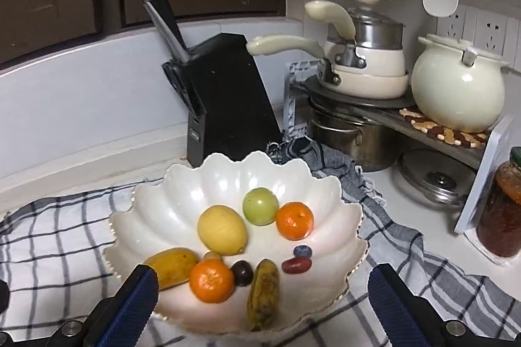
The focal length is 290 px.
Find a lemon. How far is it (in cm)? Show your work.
Position in the image: (222, 230)
Edge pixels: (206, 210), (240, 253)
Span in the image = √((240 − 206)² + (253 − 210)²) = 55 px
True span ≈ 6.4 cm
Depth = focal length × true span ÷ span in the image = 290 × 6.4 ÷ 55 = 33.7 cm
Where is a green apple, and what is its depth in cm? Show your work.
Position in the image: (260, 206)
Edge pixels: (254, 224), (266, 188)
Span in the image = √((266 − 254)² + (224 − 188)²) = 38 px
True span ≈ 5.0 cm
Depth = focal length × true span ÷ span in the image = 290 × 5.0 ÷ 38 = 38.2 cm
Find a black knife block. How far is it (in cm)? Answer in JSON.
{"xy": [228, 110], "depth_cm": 45.6}
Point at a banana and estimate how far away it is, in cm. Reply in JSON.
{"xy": [264, 294], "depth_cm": 26.5}
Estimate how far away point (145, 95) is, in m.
0.493
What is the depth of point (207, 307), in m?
0.283
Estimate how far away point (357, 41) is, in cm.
42.3
